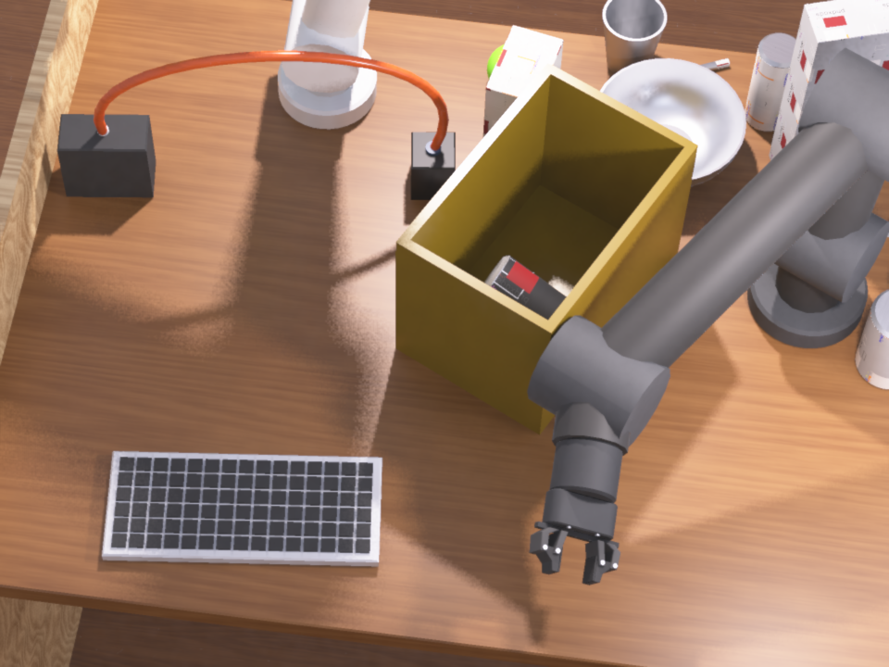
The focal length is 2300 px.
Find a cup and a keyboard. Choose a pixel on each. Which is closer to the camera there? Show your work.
Cup: pixel (632, 31), depth ≈ 288.7 cm
Keyboard: pixel (244, 509), depth ≈ 253.4 cm
Depths: 253.4 < 288.7
Closer: keyboard
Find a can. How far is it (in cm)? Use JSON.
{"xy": [769, 81], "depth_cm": 275.6}
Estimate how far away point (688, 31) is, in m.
3.887
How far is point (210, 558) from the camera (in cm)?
250.7
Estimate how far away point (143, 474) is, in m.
2.554
